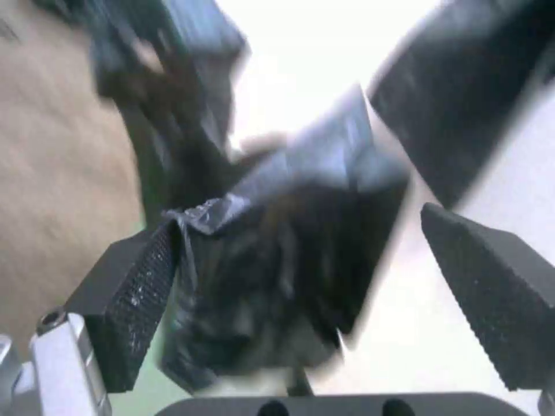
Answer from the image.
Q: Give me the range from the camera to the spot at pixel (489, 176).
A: Maybe 359 mm.
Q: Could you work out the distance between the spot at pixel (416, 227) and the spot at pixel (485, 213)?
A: Roughly 84 mm in a straight line.
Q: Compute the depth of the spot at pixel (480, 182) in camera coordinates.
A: 364 mm from the camera.
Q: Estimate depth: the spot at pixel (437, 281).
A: 384 mm or so.
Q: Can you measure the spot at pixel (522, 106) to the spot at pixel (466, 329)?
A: That's roughly 220 mm.
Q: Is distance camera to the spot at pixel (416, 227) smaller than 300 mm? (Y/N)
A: N
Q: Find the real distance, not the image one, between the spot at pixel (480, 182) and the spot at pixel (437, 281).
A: Around 112 mm, point to point.
